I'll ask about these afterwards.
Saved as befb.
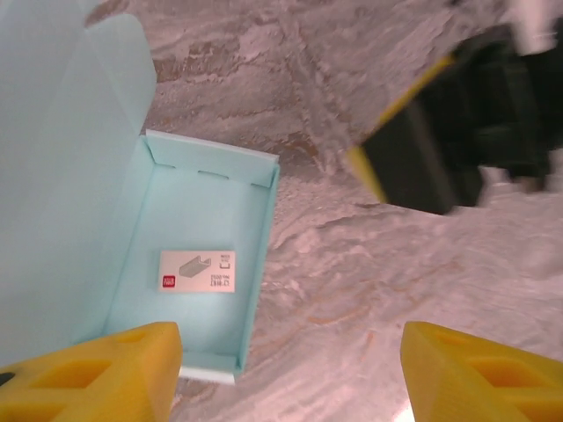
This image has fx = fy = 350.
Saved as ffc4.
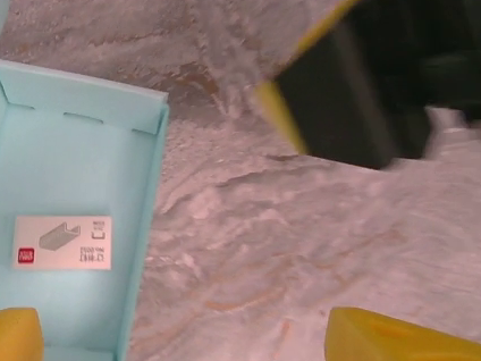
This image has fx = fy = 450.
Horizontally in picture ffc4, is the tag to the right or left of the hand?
left

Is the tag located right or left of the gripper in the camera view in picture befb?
left

